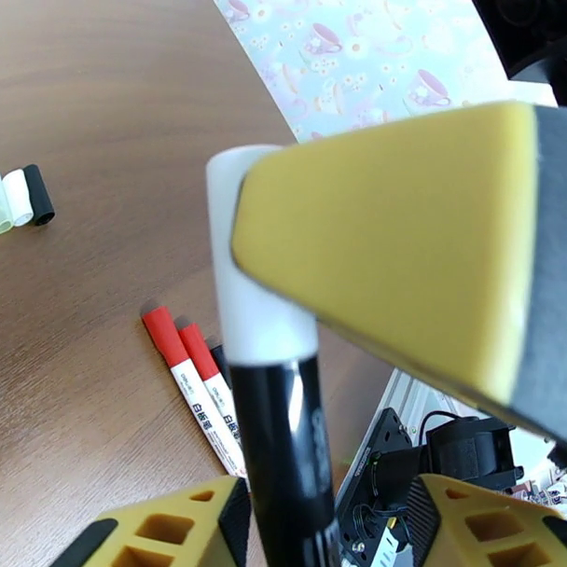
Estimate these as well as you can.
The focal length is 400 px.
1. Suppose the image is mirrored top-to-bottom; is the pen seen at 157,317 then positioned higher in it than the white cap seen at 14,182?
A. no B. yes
B. yes
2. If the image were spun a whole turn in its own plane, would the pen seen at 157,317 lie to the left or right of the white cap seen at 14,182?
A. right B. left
A. right
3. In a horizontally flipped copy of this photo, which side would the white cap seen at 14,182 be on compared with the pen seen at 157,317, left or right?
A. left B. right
B. right
